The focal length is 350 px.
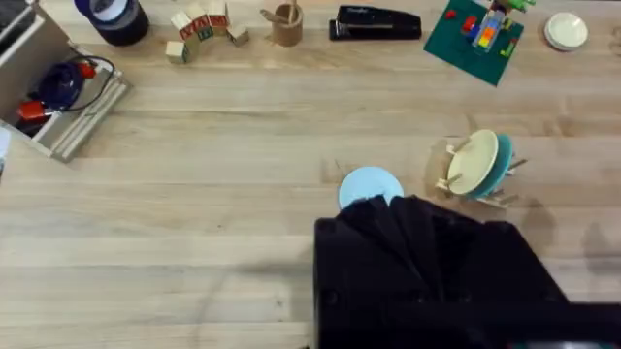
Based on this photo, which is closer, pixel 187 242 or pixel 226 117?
pixel 187 242

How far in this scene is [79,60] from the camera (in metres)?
0.617

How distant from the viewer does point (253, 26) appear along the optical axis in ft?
2.322

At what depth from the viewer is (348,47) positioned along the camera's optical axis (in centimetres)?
70.5

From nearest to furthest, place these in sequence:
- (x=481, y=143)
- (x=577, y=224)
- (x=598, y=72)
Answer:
1. (x=481, y=143)
2. (x=577, y=224)
3. (x=598, y=72)

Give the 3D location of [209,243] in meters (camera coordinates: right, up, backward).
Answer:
(-0.166, -0.111, -0.595)

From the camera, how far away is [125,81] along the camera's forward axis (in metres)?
0.649

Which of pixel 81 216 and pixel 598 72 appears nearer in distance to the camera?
pixel 81 216

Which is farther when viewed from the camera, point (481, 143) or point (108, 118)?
point (108, 118)

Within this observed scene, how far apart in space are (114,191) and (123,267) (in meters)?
0.130

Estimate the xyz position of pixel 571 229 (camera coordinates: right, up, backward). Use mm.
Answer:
(469, -91, -629)

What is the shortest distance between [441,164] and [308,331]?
0.375 meters

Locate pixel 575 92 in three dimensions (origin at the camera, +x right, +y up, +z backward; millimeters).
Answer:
(532, 170, -701)

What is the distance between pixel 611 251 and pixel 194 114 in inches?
30.88

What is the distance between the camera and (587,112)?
2.264 feet

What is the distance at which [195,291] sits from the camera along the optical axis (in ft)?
1.886

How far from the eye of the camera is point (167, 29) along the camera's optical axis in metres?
0.696

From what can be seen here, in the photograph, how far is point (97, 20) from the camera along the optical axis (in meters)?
0.627

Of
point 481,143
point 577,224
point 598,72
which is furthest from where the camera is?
point 598,72

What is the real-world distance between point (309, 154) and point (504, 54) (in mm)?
443

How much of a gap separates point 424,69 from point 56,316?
0.776m

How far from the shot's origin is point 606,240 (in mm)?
626

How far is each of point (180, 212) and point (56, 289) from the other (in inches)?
8.82
